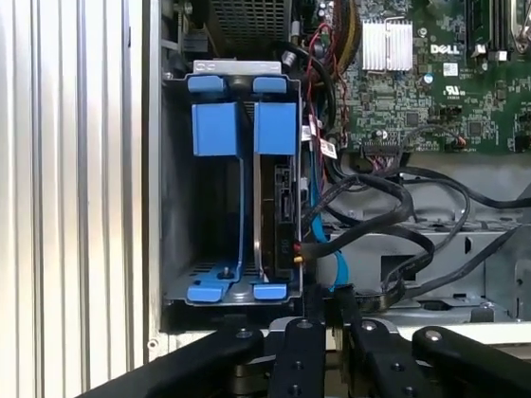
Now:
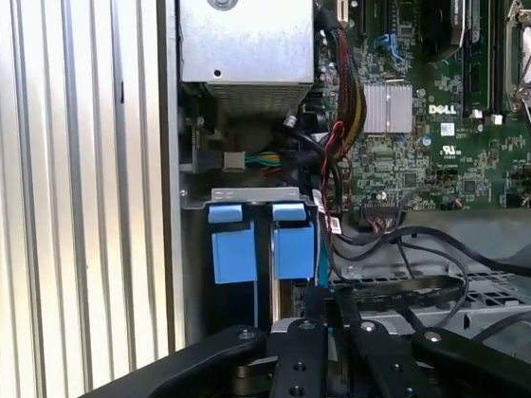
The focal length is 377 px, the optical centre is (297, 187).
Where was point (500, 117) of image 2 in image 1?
[504, 52]
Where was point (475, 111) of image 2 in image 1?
[478, 46]
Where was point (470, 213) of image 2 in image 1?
[477, 159]
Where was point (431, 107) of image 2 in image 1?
[433, 47]
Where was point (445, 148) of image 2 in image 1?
[448, 88]
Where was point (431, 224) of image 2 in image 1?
[436, 168]
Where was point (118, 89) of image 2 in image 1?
[125, 30]
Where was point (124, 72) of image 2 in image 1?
[131, 14]
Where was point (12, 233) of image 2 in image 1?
[19, 165]
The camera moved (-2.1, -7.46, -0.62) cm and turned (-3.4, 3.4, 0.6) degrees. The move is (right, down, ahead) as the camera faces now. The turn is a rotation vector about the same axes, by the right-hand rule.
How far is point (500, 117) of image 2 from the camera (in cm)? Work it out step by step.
Same point in image 1: (504, 52)
Lens distortion: small
Without the rotation = (504, 52) rotated by (3.4, -3.4, -0.6) degrees = (479, 29)
Disparity in y = 29 - 117 = -88 px
Pixels from centre = 29 - 187 = -158 px
Depth = (focal length × move down - pixels from centre × move ahead) / disparity = (377 × (-7.46) - (-158) × (-0.62)) / (-88) = (-2812.42 - 97.96) / (-88) = -2910.38 / (-88) = 33.1 cm
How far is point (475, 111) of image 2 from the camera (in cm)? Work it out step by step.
Same point in image 1: (478, 46)
Lens distortion: small
Without the rotation = (478, 46) rotated by (3.4, -3.4, -0.6) degrees = (454, 22)
Disparity in y = 22 - 111 = -89 px
Pixels from centre = 22 - 187 = -165 px
Depth = (focal length × move down - pixels from centre × move ahead) / disparity = (377 × (-7.46) - (-165) × (-0.62)) / (-89) = (-2812.42 - 102.3) / (-89) = -2914.72 / (-89) = 32.7 cm
